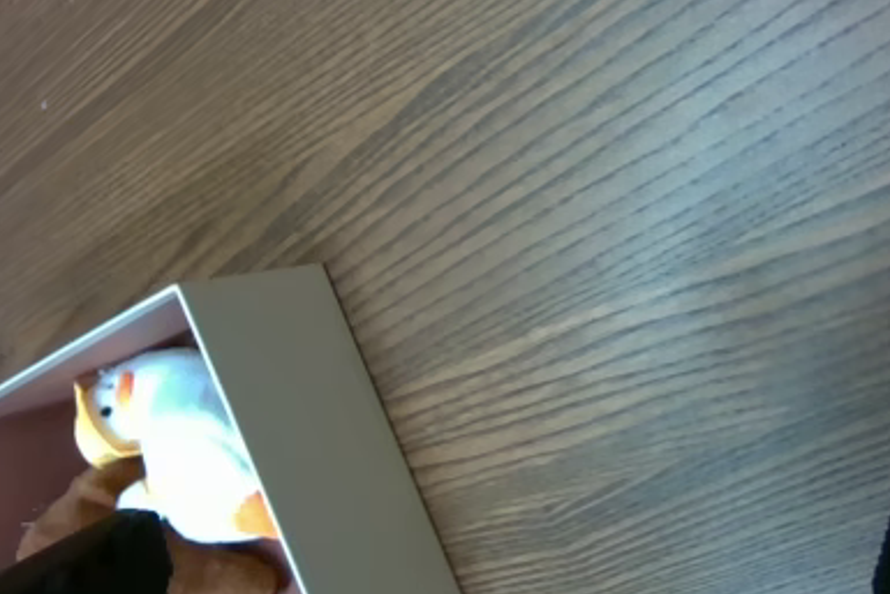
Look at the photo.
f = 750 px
1. fingertips to the brown plush at pixel <223, 585>, full move in tool frame pls
14 cm to the left / 21 cm down / 19 cm forward
2. Are the gripper fingertips closer than 10 cm to the white plush bird at pixel <151, 407>? Reply YES or NO.
NO
